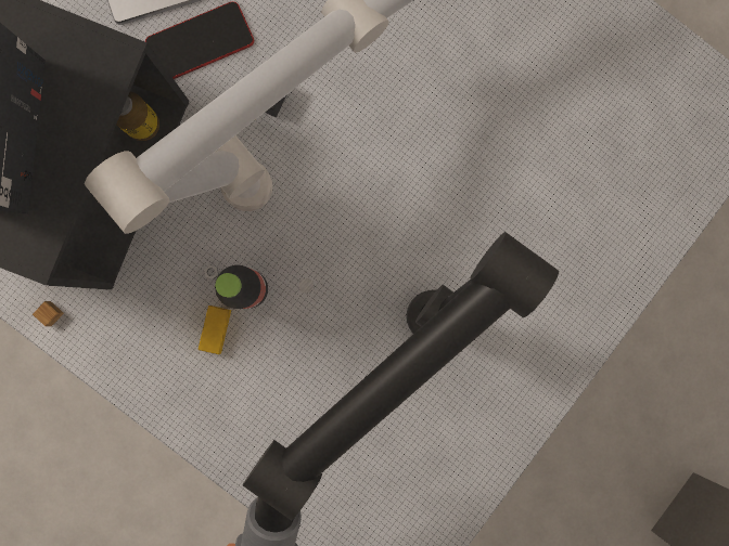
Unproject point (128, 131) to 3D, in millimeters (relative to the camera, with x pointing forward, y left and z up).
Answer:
(1133, 341, 205)

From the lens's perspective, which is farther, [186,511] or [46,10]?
[186,511]

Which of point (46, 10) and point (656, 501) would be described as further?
point (656, 501)

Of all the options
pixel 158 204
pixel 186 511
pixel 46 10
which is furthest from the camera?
pixel 186 511

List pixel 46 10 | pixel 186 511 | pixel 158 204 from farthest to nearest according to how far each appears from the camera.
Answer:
pixel 186 511, pixel 46 10, pixel 158 204

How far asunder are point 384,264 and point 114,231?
41.4 centimetres

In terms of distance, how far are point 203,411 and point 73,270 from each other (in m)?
0.284

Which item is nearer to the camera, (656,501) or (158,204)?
(158,204)

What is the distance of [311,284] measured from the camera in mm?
1205

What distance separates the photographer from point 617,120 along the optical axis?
4.051 ft

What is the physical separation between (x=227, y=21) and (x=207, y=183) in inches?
15.85

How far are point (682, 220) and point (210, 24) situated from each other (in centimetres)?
80.4

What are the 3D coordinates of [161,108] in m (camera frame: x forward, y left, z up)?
(1.200, 0.312, 0.252)

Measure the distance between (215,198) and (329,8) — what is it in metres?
0.376

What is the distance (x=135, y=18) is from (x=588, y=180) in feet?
2.460

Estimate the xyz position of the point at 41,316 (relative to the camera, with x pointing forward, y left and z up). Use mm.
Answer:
(1165, 479, -65)

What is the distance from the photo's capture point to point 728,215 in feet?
6.497

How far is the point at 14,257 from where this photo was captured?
0.928 metres

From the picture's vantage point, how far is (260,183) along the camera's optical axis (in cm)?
117.6

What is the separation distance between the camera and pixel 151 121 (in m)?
1.150

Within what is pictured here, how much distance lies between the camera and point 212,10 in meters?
1.211

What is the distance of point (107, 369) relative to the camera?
3.909ft

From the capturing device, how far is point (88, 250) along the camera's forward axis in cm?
118.7
